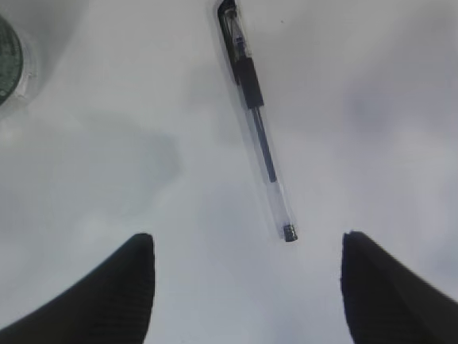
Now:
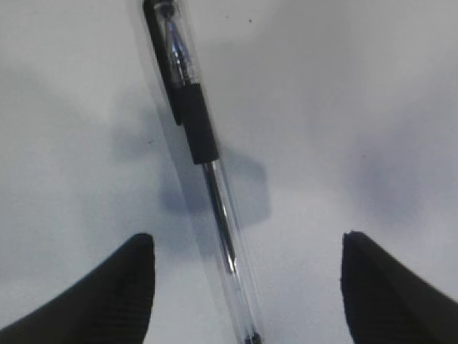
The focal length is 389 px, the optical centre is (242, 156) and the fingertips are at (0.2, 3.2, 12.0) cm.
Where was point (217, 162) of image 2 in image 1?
[262, 107]
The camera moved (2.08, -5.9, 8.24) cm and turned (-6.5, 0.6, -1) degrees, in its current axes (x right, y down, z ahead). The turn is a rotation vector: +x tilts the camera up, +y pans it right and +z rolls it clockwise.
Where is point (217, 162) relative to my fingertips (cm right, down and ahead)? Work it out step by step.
Same point in image 1: (262, 107)
Lens distortion: small
Corrected for the turn = (262, 107) rotated by (6.5, -0.6, 1) degrees = (260, 62)
Shift in y = 62 - 162 = -100 px
Pixels from centre = 62 - 156 = -94 px
Depth = (focal length × move down - pixels from centre × move ahead) / shift = (389 × (-5.9) - (-94) × 8.24) / (-100) = (-2295.1 - (-774.56)) / (-100) = -1520.54 / (-100) = 15.2 cm
Right of the camera = (x - centre x) × depth / focal length = (217 - 242) × 15.2 / 389 = -1.0 cm
Down from the camera = (y - centre y) × depth / focal length = (162 - 156) × 15.2 / 389 = 0.2 cm
From the fingertips = (right, down, depth) - fingertips = (-1.0, 0.2, 15.2) - (0.2, 3.2, 12.0) = (-1.2, -3.0, 3.2) cm
Between the fingers? no
